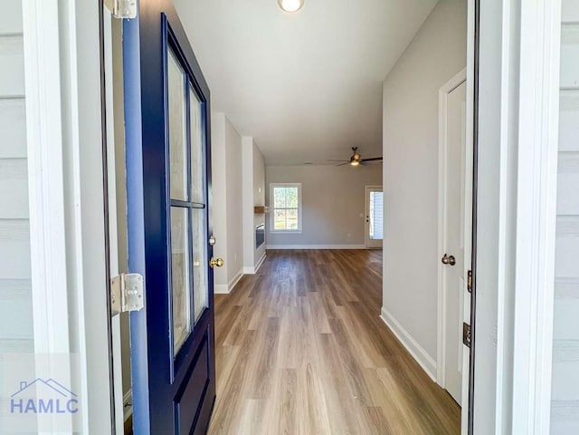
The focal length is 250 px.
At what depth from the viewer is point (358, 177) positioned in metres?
7.87

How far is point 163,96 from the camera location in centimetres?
83

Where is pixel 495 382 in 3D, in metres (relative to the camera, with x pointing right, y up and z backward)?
(0.52, -0.41, -0.61)

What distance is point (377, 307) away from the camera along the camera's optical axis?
3.11m

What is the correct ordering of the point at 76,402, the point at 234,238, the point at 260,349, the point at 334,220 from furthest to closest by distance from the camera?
the point at 334,220
the point at 234,238
the point at 260,349
the point at 76,402

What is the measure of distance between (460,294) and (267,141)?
4.59m

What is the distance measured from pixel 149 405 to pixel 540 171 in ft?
3.90

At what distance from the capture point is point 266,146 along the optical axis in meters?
5.63

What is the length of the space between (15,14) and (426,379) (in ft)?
8.44

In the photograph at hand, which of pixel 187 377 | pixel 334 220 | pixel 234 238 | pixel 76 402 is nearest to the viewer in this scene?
pixel 76 402

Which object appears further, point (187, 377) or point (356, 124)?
point (356, 124)

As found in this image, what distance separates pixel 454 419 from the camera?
1.41 metres

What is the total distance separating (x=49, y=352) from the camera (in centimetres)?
53

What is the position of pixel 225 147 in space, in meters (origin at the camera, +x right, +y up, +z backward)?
(-0.98, 1.08, -3.78)

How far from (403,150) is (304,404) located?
2137 mm

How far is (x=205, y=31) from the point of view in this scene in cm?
194

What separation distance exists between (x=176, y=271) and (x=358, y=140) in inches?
197

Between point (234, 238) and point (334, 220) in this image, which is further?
point (334, 220)

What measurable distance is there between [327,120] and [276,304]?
2975mm

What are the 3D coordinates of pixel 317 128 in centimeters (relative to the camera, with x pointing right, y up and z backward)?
(50, 160, -441)

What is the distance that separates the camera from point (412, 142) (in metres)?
2.07

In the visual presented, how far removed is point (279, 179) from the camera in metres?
7.91
